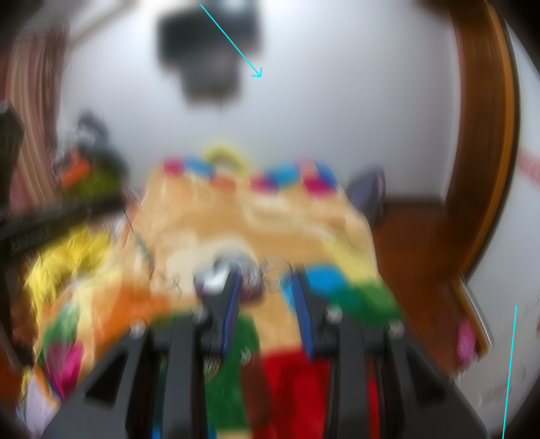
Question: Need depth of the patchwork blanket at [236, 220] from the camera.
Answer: 45.3 centimeters.

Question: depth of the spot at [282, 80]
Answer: 114.9 centimeters.

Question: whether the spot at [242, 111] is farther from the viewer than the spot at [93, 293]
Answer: Yes.

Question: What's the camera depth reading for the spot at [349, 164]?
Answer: 144.1 centimeters.

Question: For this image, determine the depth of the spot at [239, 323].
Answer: 24.5 centimeters.

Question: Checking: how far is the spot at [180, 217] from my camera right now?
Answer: 48.0 centimeters.

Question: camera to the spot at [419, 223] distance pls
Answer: 136.5 centimeters.

